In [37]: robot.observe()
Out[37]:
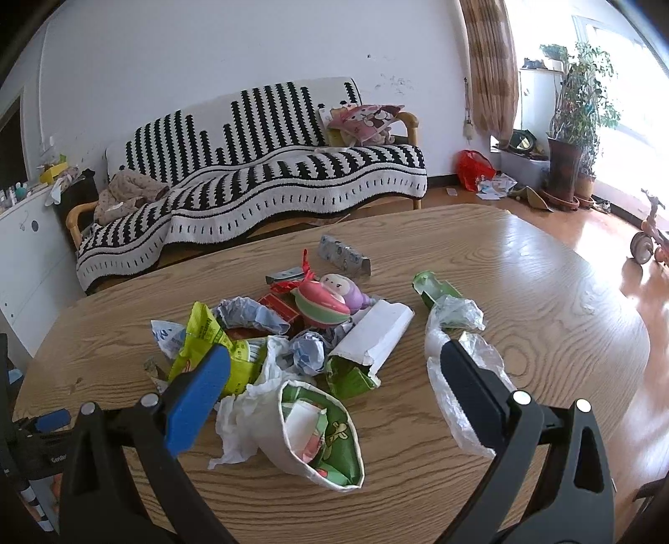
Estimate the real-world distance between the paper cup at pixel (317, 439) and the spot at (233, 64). As the crow flies, the paper cup at pixel (317, 439) to the spot at (233, 64) is 174.5 cm.
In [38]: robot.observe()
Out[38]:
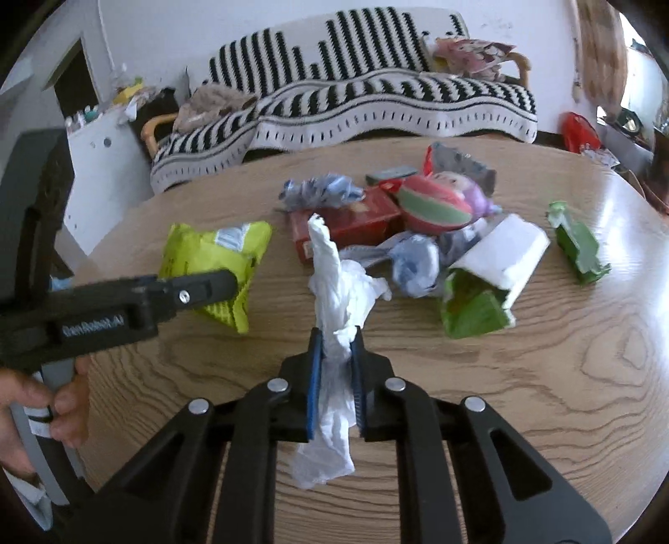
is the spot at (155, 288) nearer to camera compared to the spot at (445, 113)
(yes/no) Yes
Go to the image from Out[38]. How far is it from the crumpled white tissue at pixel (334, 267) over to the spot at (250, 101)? The distance from the crumpled white tissue at pixel (334, 267) to the spot at (250, 101) is 113.1 cm.
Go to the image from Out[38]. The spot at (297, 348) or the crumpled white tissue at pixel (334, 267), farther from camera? Comparing the spot at (297, 348) with the crumpled white tissue at pixel (334, 267), the object at greater depth is the spot at (297, 348).
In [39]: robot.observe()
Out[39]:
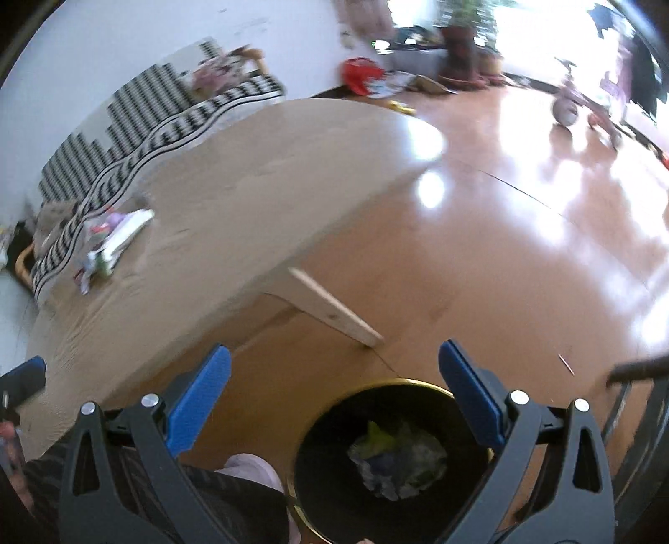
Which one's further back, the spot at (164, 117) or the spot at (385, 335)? Between the spot at (164, 117) and the spot at (385, 335), the one lying at greater depth is the spot at (164, 117).
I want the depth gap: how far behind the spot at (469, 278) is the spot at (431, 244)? Subtracting the depth of the spot at (469, 278) from that of the spot at (431, 244) gives 9.7 cm.
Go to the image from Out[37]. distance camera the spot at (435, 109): The spot at (435, 109) is at a depth of 164.3 cm.
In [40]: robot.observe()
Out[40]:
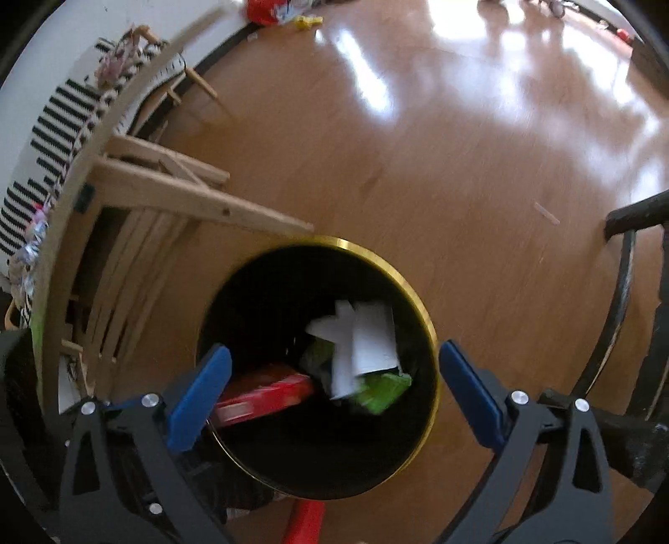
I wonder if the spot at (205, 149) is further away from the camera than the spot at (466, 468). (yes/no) Yes
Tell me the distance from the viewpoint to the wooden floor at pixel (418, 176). The distance from the camera to the wooden floor at pixel (418, 176) is 50.5 cm.
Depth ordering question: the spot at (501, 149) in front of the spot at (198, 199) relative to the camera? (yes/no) No
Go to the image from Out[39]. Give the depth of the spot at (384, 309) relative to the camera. The spot at (384, 309) lies at roughly 63.8 cm from the camera.
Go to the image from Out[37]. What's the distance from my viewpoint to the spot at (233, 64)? Along the camera's viewing axis, the spot at (233, 64) is 106.1 cm out.
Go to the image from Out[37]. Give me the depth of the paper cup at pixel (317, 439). The estimated depth of the paper cup at pixel (317, 439) from the camera is 15.0 cm.
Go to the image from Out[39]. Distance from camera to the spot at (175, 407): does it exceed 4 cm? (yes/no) Yes
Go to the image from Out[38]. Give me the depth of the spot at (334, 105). The spot at (334, 105) sits 71.5 cm from the camera.
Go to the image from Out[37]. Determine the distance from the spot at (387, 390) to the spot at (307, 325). Measured in 3D, the distance from the spot at (387, 390) to the spot at (307, 325) is 9.7 cm.
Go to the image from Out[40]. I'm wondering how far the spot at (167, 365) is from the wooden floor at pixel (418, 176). Straight-line distance, the wooden floor at pixel (418, 176) to the spot at (167, 365): 81.9 cm.
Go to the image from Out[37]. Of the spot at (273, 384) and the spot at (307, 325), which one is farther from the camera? Comparing the spot at (273, 384) and the spot at (307, 325), the more distant object is the spot at (307, 325).
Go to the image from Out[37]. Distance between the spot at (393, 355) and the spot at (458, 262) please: The real-world distance between the spot at (393, 355) and the spot at (458, 262) is approximately 19.5 cm.
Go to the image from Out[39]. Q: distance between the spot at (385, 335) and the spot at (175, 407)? distance from the spot at (385, 335) to the spot at (175, 407) is roughly 57.3 cm
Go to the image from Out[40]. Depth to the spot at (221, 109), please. As far as I can tell, the spot at (221, 109) is 87.0 cm from the camera.
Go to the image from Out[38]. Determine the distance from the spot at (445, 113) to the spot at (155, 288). The straight-line distance between the spot at (445, 113) and the spot at (155, 288) is 91.7 cm.
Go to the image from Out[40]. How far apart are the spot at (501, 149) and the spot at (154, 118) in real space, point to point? The straight-line distance between the spot at (501, 149) and the spot at (154, 118) is 154.3 cm.
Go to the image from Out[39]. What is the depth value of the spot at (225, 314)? As far as I can tell, the spot at (225, 314) is 17.8 cm from the camera.
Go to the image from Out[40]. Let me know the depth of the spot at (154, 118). The camera sees the spot at (154, 118) at a depth of 93.0 cm.
